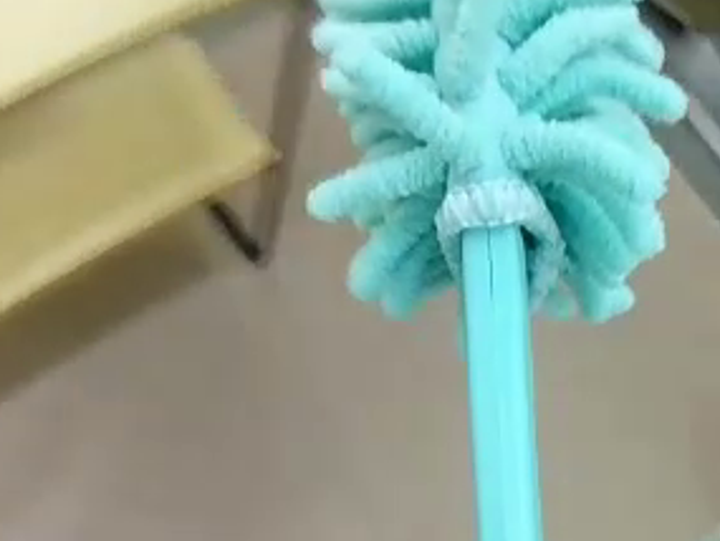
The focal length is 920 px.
point (x=127, y=150) depth (centimetres)	56.5
measured depth of point (x=190, y=431) (centimetres)	66.0
point (x=213, y=49) distance from lens (centimetres)	81.1
depth of point (x=59, y=428) (centimetres)	64.3
depth at point (x=402, y=178) (centimetres)	14.1
point (x=516, y=150) depth from viewpoint (centimetres)	13.4
distance from camera to point (x=493, y=145) (centimetres)	13.5
